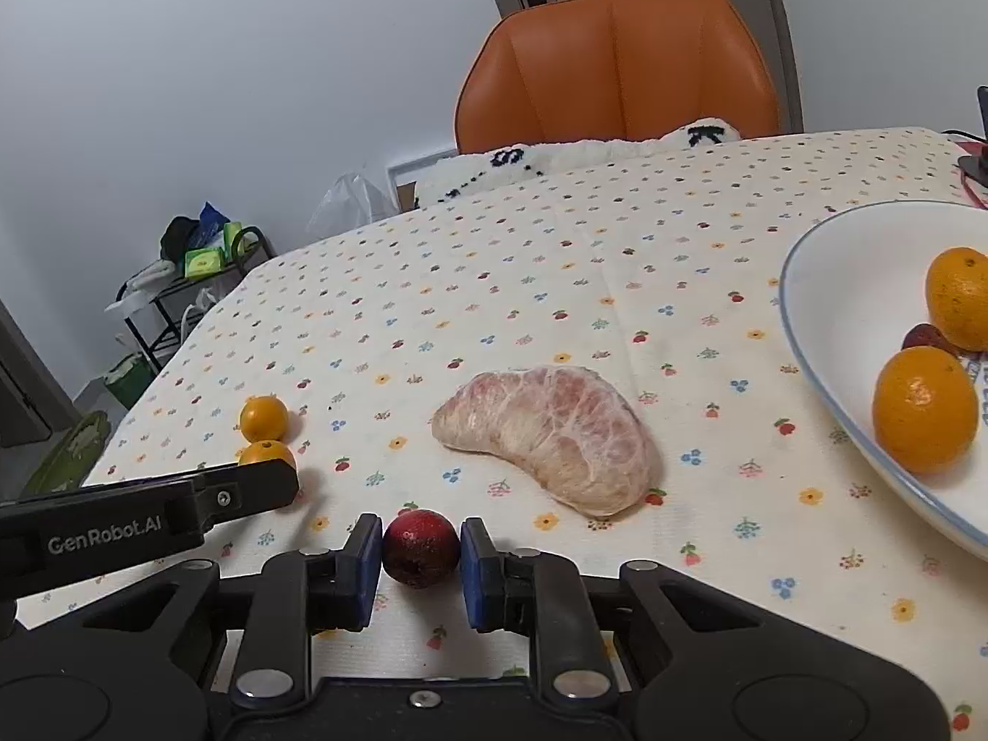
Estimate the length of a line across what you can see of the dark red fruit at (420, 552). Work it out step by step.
Physical size ~ 2.1 cm
Edges: (420, 509), (420, 587)
Size in pixels = 587 - 509 = 78 px
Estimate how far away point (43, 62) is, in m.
1.412
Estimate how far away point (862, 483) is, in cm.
13.1
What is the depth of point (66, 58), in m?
1.413
